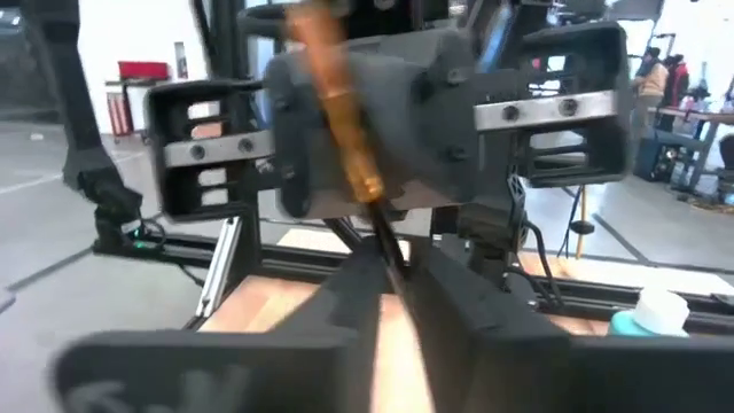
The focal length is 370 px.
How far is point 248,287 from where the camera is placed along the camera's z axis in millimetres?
539

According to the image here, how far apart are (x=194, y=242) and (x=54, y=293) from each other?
5.965 feet

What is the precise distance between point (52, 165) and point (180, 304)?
3120mm

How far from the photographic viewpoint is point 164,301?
1836 millimetres

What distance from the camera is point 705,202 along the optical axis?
11.672 ft

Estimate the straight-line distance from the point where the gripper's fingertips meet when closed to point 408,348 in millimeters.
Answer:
358

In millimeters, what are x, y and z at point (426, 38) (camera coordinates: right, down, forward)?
(21, -56, 122)

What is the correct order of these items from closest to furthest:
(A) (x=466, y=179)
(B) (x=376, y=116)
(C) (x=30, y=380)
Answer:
(B) (x=376, y=116), (A) (x=466, y=179), (C) (x=30, y=380)

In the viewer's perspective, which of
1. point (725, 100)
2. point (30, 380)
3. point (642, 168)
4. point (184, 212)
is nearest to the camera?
point (184, 212)

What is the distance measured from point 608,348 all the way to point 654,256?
3.277 m

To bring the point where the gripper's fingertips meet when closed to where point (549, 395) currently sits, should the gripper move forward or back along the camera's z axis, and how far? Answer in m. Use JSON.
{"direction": "back", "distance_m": 0.070}

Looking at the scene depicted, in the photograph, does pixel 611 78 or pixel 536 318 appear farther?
pixel 611 78

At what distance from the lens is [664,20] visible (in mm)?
3867

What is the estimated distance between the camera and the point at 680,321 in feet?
0.815

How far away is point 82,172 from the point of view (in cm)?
55.7

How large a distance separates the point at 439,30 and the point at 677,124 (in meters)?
5.096

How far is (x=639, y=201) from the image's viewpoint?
3.725 metres

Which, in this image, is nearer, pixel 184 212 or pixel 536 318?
pixel 536 318

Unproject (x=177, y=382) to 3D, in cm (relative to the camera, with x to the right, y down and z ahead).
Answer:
(-1.7, 1.6, 3.4)

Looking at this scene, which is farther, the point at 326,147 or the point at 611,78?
the point at 611,78

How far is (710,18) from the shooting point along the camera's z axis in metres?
3.665

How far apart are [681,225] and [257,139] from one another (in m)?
4.072

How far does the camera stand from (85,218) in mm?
2742

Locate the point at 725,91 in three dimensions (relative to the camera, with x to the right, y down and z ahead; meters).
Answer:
(3.539, -1.154, 3.605)

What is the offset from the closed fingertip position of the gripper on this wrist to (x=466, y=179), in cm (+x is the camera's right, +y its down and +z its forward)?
(2.3, -2.8, 1.3)

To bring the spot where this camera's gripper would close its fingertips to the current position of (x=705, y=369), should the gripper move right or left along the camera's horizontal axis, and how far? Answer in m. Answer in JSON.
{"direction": "right", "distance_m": 0.020}

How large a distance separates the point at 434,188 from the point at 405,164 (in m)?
0.014
